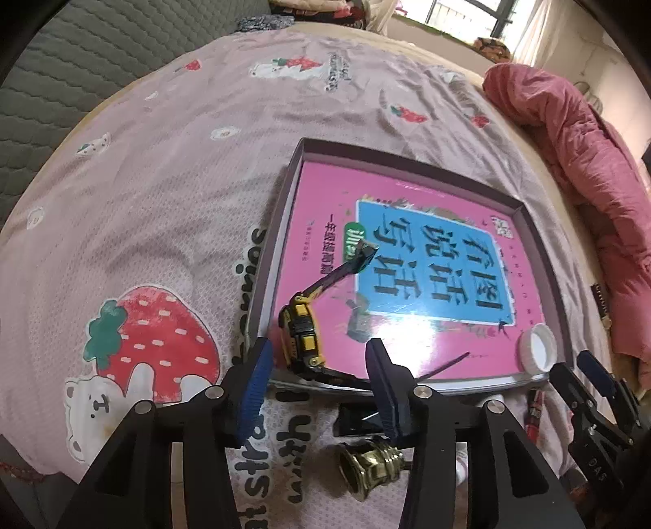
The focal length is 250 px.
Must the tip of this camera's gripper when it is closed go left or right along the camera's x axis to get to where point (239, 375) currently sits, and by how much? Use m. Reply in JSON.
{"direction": "left", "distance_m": 0.030}

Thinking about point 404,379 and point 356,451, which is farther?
point 356,451

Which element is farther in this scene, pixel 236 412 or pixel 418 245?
pixel 418 245

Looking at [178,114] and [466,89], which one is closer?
[178,114]

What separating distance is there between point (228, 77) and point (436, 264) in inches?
18.67

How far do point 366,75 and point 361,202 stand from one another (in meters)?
0.41

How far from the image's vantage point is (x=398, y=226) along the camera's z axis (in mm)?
224

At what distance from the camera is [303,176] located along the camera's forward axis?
236 mm

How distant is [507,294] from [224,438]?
0.27 m

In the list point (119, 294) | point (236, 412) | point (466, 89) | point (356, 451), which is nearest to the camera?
point (236, 412)

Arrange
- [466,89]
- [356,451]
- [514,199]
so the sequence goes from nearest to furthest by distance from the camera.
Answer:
[356,451]
[514,199]
[466,89]

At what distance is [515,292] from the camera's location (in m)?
0.21

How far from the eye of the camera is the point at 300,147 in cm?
22.2

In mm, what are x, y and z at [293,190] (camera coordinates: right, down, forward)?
(-26, -81, 219)

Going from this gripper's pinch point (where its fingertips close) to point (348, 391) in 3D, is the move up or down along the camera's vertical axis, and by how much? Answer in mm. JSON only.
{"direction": "down", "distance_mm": 28}

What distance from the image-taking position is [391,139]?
0.993 ft

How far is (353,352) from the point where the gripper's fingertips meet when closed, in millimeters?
43

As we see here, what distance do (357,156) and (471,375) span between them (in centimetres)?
23.5

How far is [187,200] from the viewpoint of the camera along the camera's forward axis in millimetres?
198

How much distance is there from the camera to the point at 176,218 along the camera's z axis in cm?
18.7

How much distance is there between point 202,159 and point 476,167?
0.40 m

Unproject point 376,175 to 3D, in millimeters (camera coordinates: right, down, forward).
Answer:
(59, -114, 254)

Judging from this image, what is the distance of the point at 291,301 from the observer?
13.8 cm

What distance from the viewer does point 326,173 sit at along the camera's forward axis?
0.24m

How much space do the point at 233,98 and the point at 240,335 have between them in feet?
1.16

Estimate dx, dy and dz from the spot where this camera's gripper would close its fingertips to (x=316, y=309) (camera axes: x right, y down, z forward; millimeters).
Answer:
(-4, -14, 45)

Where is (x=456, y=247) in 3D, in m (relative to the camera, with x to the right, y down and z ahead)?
(0.133, -0.032, 0.223)
